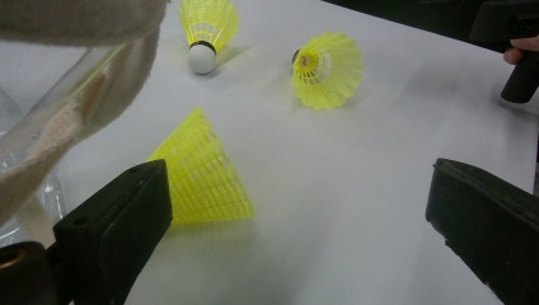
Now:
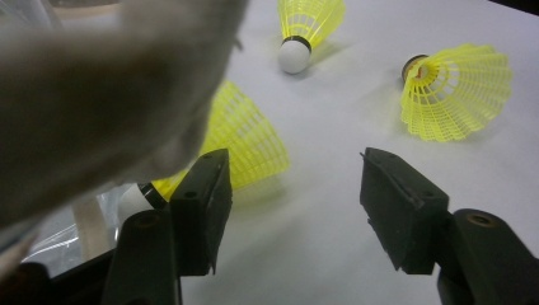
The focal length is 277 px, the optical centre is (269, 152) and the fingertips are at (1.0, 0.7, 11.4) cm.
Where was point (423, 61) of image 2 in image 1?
[304, 51]
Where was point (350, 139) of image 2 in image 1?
[260, 117]
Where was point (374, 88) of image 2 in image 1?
[273, 77]
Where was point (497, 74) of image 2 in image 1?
[352, 53]
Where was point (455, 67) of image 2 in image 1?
[327, 53]
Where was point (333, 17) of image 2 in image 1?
[230, 24]
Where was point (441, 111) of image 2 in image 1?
[325, 87]
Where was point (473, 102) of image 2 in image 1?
[344, 77]
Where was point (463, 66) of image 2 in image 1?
[331, 51]
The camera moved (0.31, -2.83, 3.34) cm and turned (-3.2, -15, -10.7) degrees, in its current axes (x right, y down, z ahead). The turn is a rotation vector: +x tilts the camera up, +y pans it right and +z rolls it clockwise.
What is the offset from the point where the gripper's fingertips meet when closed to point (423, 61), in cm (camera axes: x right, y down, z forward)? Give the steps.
Same point in image 1: (304, 51)
Lens distortion: small
With the camera's turn undone = (304, 51) rotated by (3.2, 15, 10.7) degrees = (406, 40)
Parallax in y = 40 - 61 = -21 px
Pixels from centre = 40 - 152 = -112 px
Depth = (focal length * move down - pixels from centre * move ahead) / parallax = (277 * (-2.83) - (-112) * 3.34) / (-21) = (-783.91 - (-374.08)) / (-21) = -409.83 / (-21) = 19.5 cm
Right of the camera ~ 11.0 cm
Down from the camera ~ -6.5 cm
From the fingertips = (right, down, depth) - fingertips = (11.0, -6.5, 19.5) - (1.0, 0.7, 11.4) = (10.0, -7.2, 8.1) cm
Would closing now pinch that exact spot? no
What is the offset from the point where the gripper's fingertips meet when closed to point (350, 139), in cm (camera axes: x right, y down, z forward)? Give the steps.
Same point in image 1: (260, 117)
Lens distortion: small
With the camera's turn undone = (260, 117) rotated by (3.2, 15, 10.7) degrees = (342, 106)
Parallax in y = 106 - 139 = -33 px
Pixels from centre = 106 - 152 = -46 px
Depth = (focal length * move down - pixels from centre * move ahead) / parallax = (277 * (-2.83) - (-46) * 3.34) / (-33) = (-783.91 - (-153.64)) / (-33) = -630.27 / (-33) = 19.1 cm
Right of the camera = (x - centre x) * depth / focal length = (350 - 269) * 19.1 / 277 = 5.6 cm
Down from the camera = (y - centre y) * depth / focal length = (139 - 152) * 19.1 / 277 = -0.9 cm
From the fingertips = (right, down, depth) - fingertips = (5.6, -0.9, 19.1) - (1.0, 0.7, 11.4) = (4.6, -1.6, 7.7) cm
Would closing now pinch that exact spot? no
